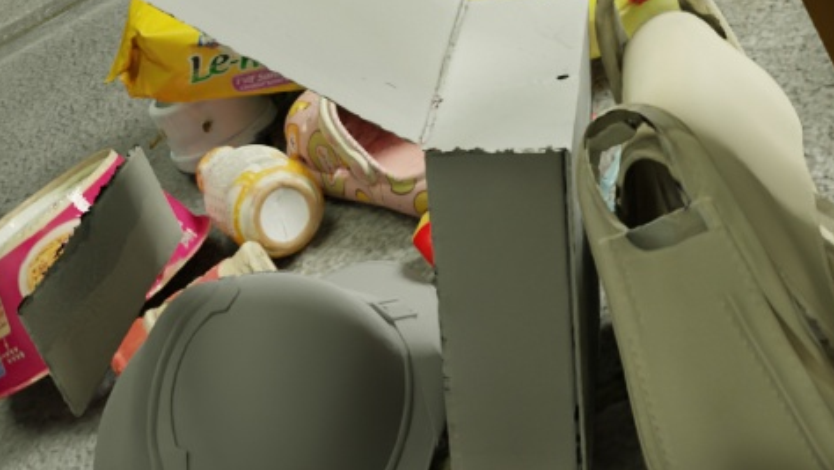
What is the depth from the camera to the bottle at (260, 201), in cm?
100.9
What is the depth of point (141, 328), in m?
0.925
